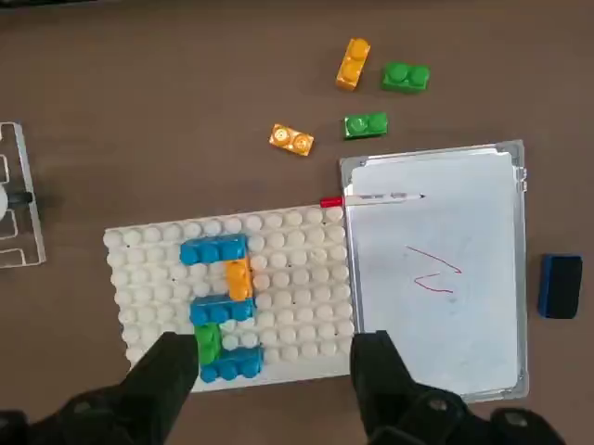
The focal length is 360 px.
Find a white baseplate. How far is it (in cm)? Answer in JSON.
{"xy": [302, 324], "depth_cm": 58.3}
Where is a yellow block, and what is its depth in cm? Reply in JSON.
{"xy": [357, 50], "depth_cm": 50.8}
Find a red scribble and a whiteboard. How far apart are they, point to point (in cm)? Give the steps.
Red scribble: pixel (413, 249), depth: about 58.1 cm
Whiteboard: pixel (433, 264), depth: about 58.6 cm
Difference across the image: about 4.3 cm
Depth difference = 58.6 - 58.1 = 0.5 cm
Straight-line distance = sqrt(difference across the image^2 + depth difference^2) = sqrt(4.3^2 + 0.5^2) = 4.3 cm
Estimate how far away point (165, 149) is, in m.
0.575
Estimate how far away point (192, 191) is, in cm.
58.4
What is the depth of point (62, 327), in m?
0.609
